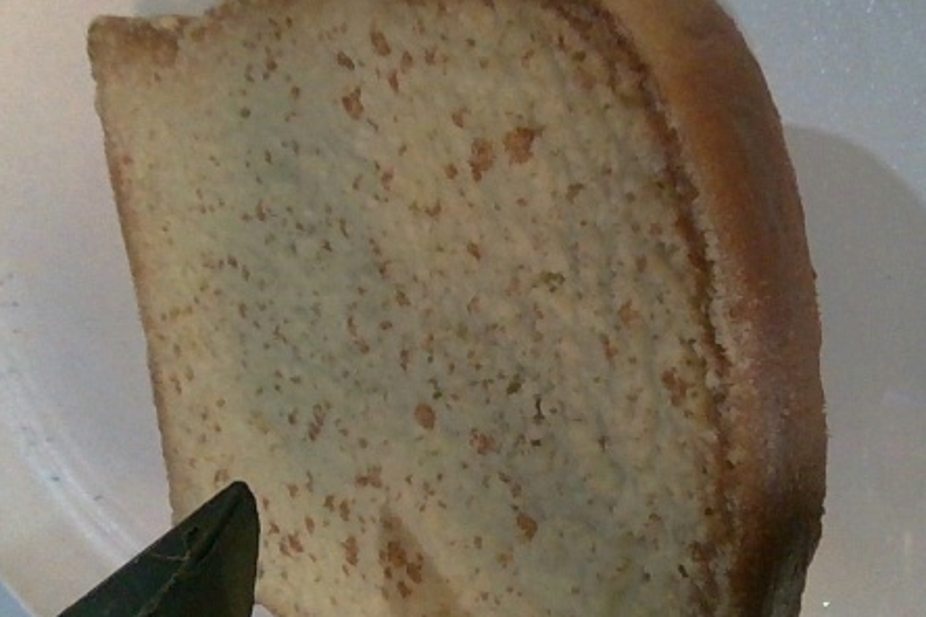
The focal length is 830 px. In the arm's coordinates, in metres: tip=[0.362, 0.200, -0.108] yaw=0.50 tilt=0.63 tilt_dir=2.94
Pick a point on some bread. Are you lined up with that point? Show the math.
Bread: at (457, 196)
Going straight down, the gripper lands at: (594, 518)
Gap right in the picture: about -0.016 m
Gap up in the picture: about 0.038 m
Picture right, in the arm's axes = (cos(yaw), sin(yaw)) = (cos(0.50), sin(0.50)) = (0.878, 0.479)
Picture up, in the arm's axes = (-sin(yaw), cos(yaw)) = (-0.479, 0.878)
Move = gap right * picture right + gap up * picture up = -0.016 * (0.878, 0.479) + 0.038 * (-0.479, 0.878) = (-0.032, 0.026) m
Target = tip + move = (0.362, 0.200) + (-0.032, 0.026) = (0.330, 0.226) m
Distance to move = sqrt((-0.032)^2 + 0.026^2) = 0.041 m
Lined up (within 0.02 m)? 0.041 >= 0.02, so no
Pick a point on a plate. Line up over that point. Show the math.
Plate: at (3, 324)
Going straight down, the gripper lands at: (594, 518)
Gap right in the picture: about -0.187 m
Gap up in the picture: about 0.006 m
Picture right, in the arm's axes = (cos(yaw), sin(yaw)) = (cos(0.50), sin(0.50)) = (0.878, 0.479)
Picture up, in the arm's axes = (-sin(yaw), cos(yaw)) = (-0.479, 0.878)
Move = gap right * picture right + gap up * picture up = -0.187 * (0.878, 0.479) + 0.006 * (-0.479, 0.878) = (-0.167, -0.084) m
Target = tip + move = (0.362, 0.200) + (-0.167, -0.084) = (0.195, 0.116) m
Distance to move = sqrt((-0.167)^2 + (-0.084)^2) = 0.187 m
Lined up before the move (within 0.02 m)? 0.187 >= 0.02, so no
